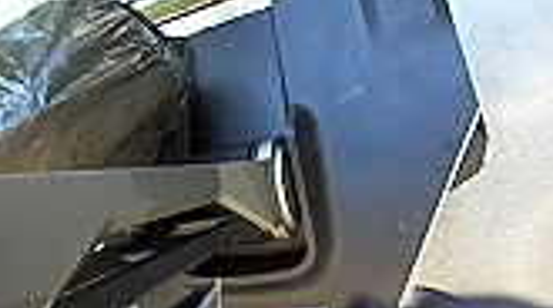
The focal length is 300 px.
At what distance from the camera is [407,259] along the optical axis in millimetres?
344

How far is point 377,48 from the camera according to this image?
1.310 feet

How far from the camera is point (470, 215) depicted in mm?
568

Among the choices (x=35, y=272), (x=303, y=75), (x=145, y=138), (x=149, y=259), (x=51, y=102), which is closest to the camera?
(x=35, y=272)

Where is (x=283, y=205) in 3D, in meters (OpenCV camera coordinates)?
(0.007, 0.057, 0.328)

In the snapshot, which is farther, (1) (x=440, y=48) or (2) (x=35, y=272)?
(1) (x=440, y=48)

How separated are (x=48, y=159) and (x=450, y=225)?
2.084 ft

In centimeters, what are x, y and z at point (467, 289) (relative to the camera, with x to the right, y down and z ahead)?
(36.2, 25.8, 57.1)

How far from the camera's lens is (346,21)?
1.360ft

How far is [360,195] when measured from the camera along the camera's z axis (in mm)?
370

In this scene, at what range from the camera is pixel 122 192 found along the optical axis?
0.163 meters

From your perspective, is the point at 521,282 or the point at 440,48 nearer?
the point at 440,48

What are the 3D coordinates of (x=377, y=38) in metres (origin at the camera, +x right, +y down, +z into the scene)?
(0.133, -0.154, 0.401)

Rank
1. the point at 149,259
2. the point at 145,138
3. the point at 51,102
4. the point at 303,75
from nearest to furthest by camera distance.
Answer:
1. the point at 149,259
2. the point at 51,102
3. the point at 145,138
4. the point at 303,75

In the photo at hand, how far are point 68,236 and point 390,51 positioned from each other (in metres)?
0.393

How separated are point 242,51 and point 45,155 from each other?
1.023 ft

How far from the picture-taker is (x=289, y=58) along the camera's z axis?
0.429 m

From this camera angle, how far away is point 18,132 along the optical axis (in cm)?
27.6

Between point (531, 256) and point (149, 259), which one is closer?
point (149, 259)

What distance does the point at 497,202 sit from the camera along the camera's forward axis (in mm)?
555

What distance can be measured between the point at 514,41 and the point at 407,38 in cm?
32.6

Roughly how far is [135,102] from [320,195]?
23.9cm

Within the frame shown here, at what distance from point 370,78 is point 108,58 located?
1.008 feet
